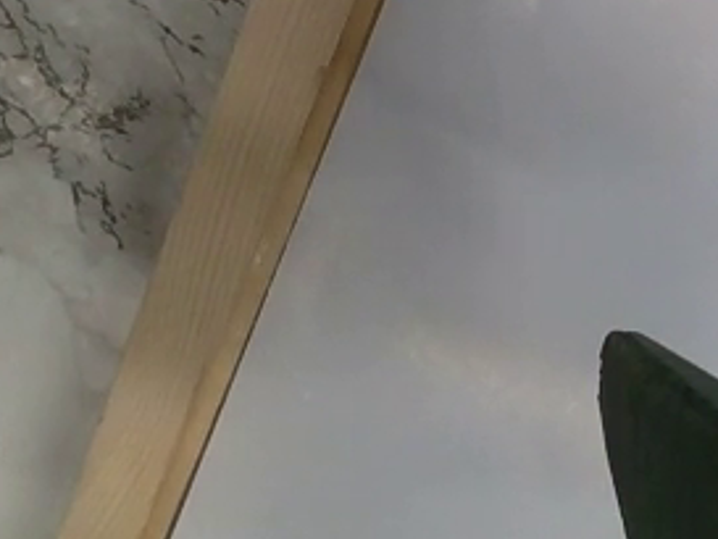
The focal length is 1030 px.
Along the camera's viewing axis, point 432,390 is 203 mm out.
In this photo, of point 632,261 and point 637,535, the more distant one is point 632,261.
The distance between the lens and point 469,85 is 179 mm.
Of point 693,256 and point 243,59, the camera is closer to point 243,59.
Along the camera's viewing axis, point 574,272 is 193 mm out.
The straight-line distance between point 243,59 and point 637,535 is 93 mm.
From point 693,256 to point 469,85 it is 53 mm.
